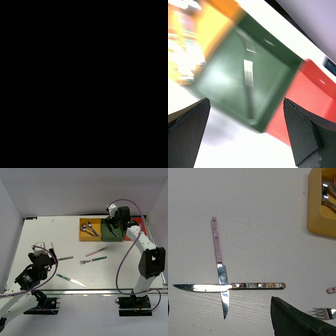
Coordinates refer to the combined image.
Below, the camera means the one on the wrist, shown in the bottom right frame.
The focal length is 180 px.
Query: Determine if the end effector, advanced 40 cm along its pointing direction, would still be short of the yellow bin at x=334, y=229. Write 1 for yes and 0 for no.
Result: 0
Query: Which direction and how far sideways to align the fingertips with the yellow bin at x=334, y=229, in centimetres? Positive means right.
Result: +25.6
